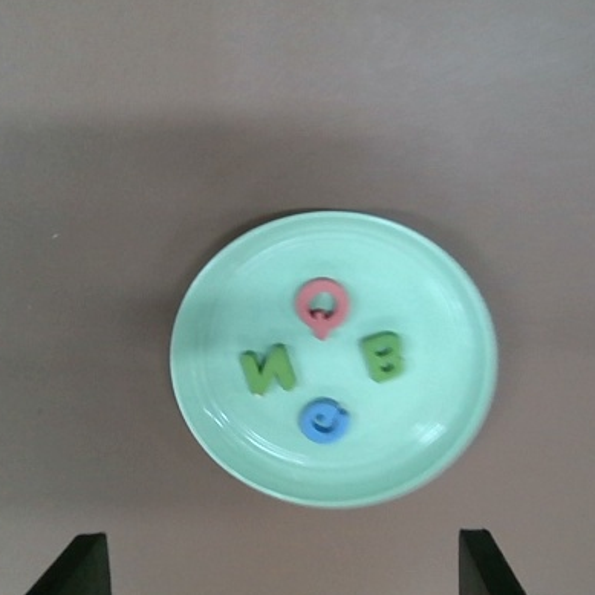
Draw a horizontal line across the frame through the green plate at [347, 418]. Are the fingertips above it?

no

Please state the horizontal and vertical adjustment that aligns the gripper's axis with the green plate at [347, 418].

right by 1.2 inches, down by 1.1 inches

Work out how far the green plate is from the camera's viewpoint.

15.5 inches

